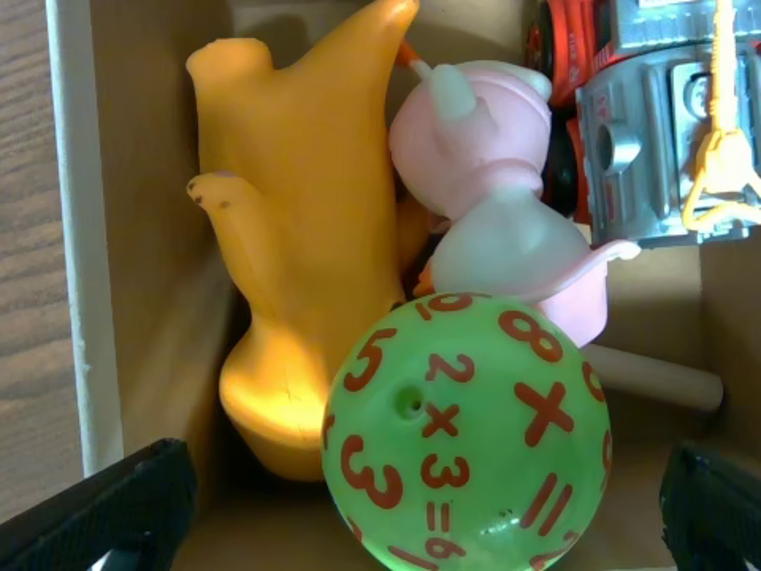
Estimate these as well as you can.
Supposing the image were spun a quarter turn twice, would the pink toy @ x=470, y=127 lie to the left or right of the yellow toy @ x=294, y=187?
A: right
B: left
B

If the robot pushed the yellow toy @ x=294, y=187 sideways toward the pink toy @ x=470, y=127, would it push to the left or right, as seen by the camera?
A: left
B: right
B

